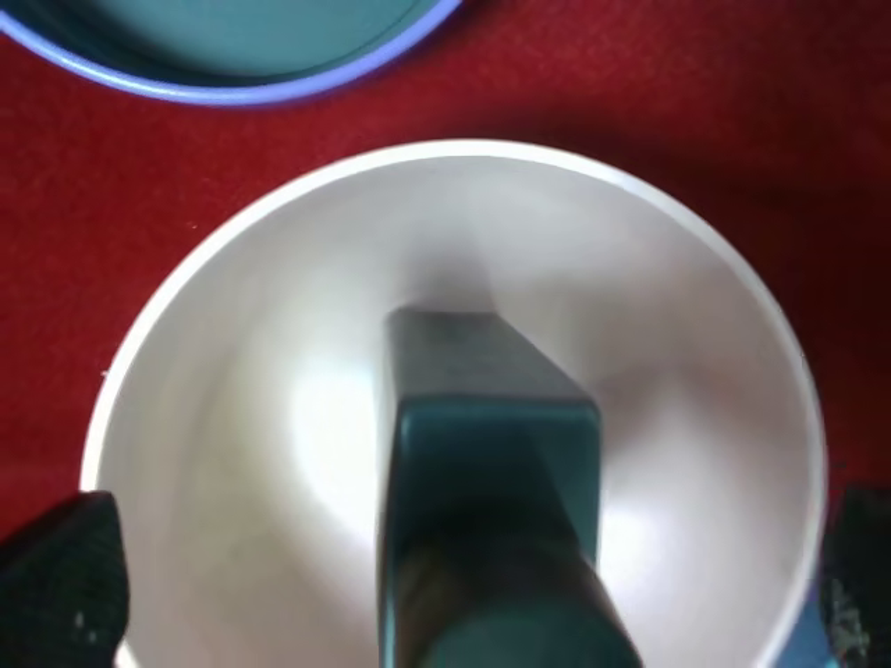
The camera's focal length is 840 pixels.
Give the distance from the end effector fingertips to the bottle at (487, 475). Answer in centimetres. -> About 1.4 cm straight-line.
